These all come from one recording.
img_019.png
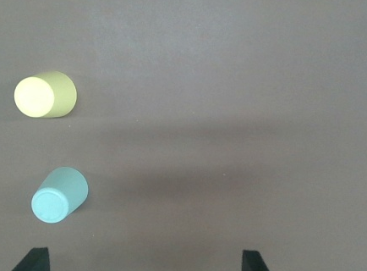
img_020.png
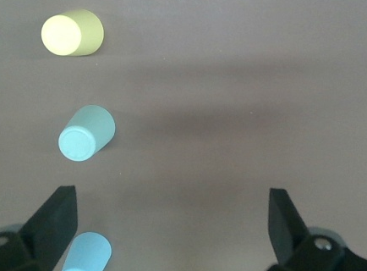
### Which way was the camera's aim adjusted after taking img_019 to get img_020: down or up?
Down.

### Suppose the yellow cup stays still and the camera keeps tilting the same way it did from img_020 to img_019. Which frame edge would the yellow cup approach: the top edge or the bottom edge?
The bottom edge.

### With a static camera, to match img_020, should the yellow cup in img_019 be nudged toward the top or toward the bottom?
Toward the top.

